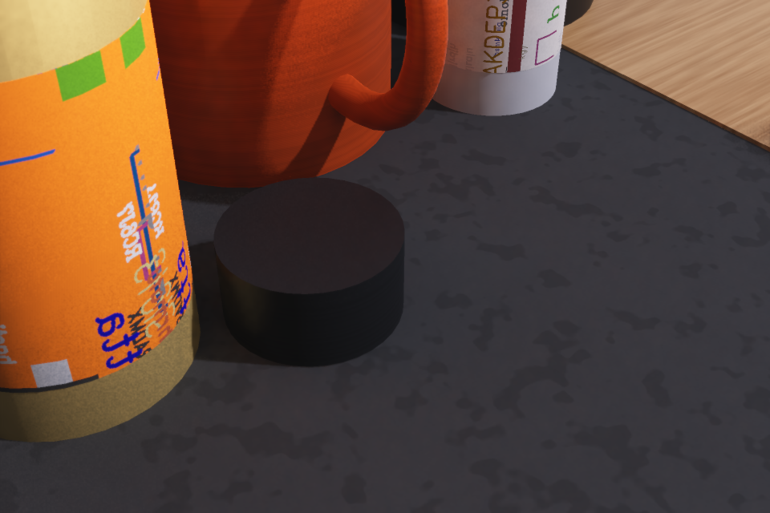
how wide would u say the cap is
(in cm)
4.2 cm

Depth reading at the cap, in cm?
21.9 cm

